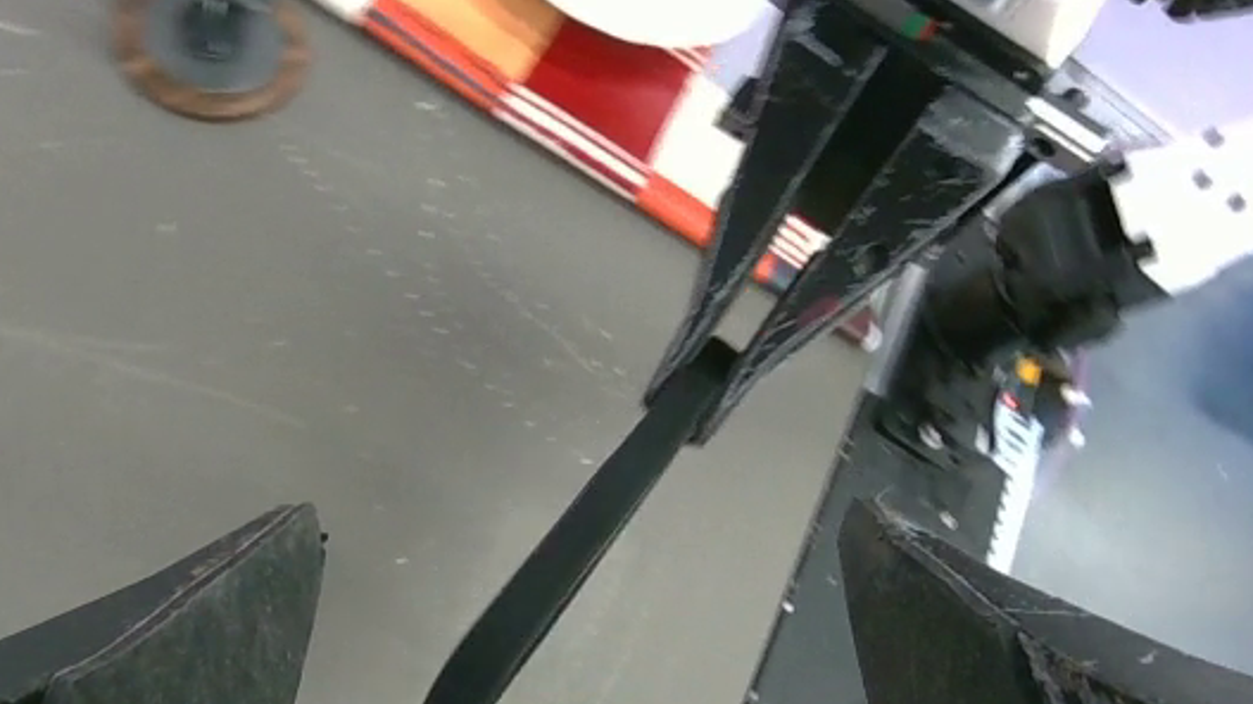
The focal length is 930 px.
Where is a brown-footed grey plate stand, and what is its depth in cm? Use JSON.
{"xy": [215, 39], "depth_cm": 47.8}
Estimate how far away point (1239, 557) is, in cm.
64.4
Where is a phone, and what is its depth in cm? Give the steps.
Pixel: (548, 598)
Endpoints: (535, 547), (583, 582)
Apparent size = sqrt((583 - 535)^2 + (582 - 547)^2) = 59 px
Real size ≈ 1.4 cm
Depth = focal length * real size / apparent size = 930 * 1.4 / 59 = 22.1 cm
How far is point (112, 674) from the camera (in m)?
0.09
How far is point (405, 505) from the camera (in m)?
0.45
